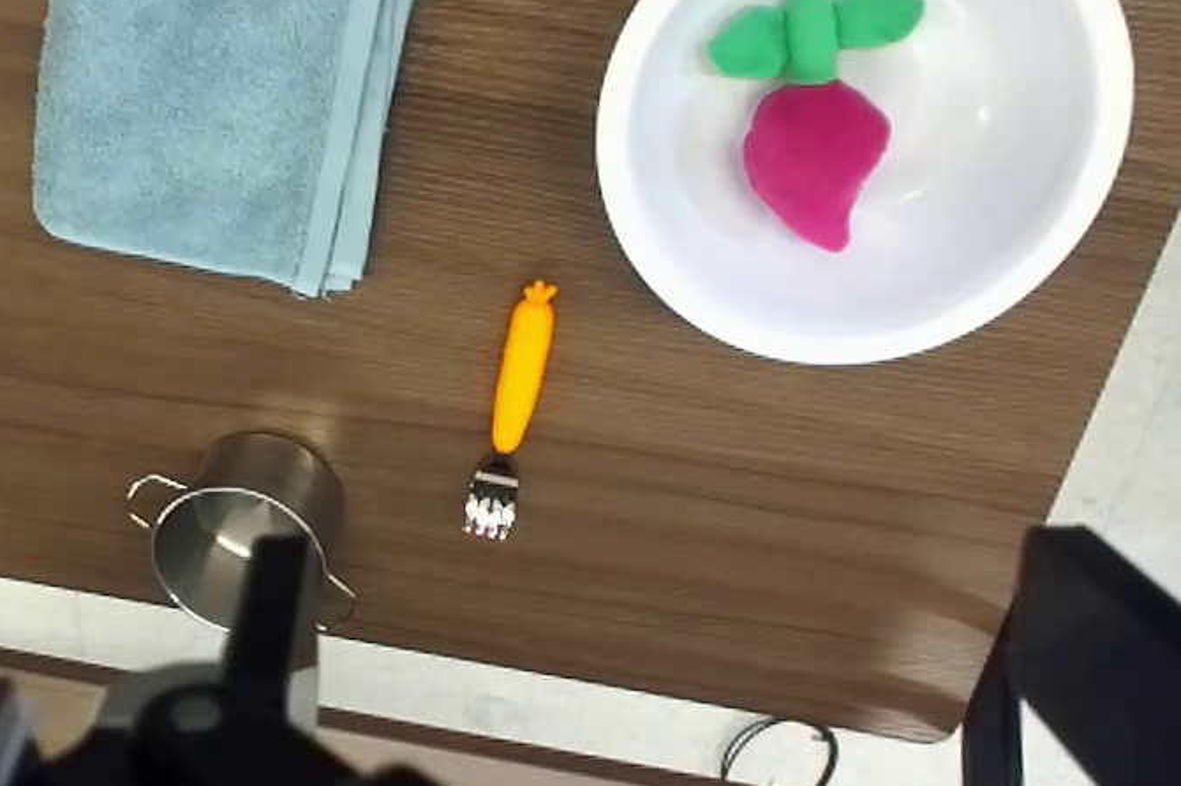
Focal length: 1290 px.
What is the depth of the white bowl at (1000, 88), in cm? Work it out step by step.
True size ≈ 20.8 cm
Edge pixels: (598, 112), (1129, 112)
Apparent size = 1129 - 598 = 531 px
Distance from the camera = focal length × true size / apparent size = 1290 × 20.8 / 531 = 50.5 cm
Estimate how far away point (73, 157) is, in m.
0.622
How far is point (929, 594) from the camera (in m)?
0.717
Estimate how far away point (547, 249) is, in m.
0.640
